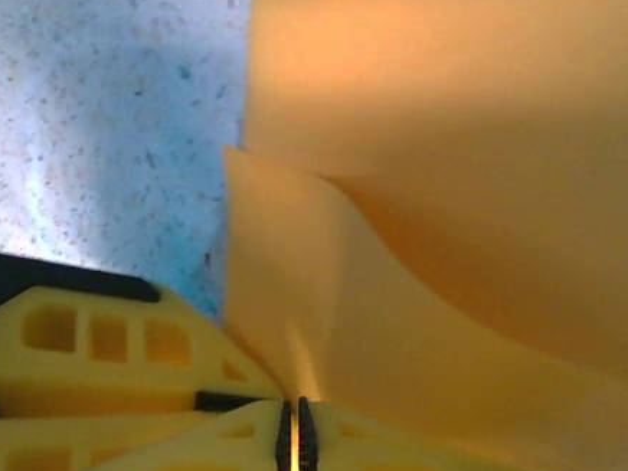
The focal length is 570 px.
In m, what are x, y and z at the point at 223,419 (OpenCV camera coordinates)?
(-0.013, 0.027, 0.081)

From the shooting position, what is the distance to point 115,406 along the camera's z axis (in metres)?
0.102

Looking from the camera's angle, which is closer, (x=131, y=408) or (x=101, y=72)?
(x=131, y=408)

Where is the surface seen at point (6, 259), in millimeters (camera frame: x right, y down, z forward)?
(-59, 5, 105)

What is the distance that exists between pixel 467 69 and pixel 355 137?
22mm

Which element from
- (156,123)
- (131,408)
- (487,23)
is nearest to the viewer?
(487,23)

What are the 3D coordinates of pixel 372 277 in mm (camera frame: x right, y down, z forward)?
(10, 7, 95)

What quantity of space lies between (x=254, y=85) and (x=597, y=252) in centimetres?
6.6

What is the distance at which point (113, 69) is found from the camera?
13.9 centimetres

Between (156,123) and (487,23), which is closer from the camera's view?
(487,23)

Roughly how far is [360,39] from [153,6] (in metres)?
0.058

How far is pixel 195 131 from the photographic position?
0.401 feet

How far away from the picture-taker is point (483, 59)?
7.6 centimetres

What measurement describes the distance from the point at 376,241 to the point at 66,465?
61 millimetres

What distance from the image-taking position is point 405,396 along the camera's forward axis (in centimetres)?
9.4

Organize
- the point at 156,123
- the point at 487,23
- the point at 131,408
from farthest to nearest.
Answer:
the point at 156,123 → the point at 131,408 → the point at 487,23

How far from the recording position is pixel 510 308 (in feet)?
0.264

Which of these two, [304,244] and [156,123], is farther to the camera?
[156,123]

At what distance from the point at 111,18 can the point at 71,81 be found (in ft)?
0.099

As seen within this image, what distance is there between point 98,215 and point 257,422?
0.105 meters

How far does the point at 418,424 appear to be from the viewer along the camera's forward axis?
0.306 ft

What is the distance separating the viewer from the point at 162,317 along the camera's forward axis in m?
0.115

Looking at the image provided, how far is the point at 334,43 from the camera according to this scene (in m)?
0.092
